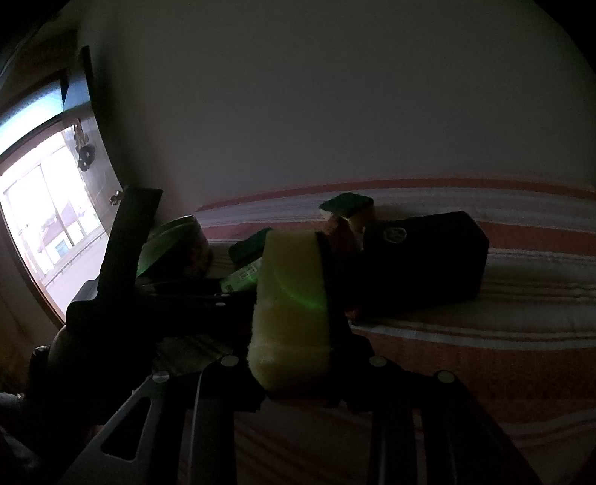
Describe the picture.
In a dim room, a gripper holds a yellow sponge over a striped cloth with a dark box and other items on it, while bright light comes in at the left.
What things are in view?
A gripper, a yellow sponge, a dark box, a few other items, a striped cloth, a wall and an open door.
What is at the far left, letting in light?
An open doorway.
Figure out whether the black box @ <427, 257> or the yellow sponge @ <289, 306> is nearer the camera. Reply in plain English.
Between the yellow sponge @ <289, 306> and the black box @ <427, 257>, the one more in the foreground is the yellow sponge.
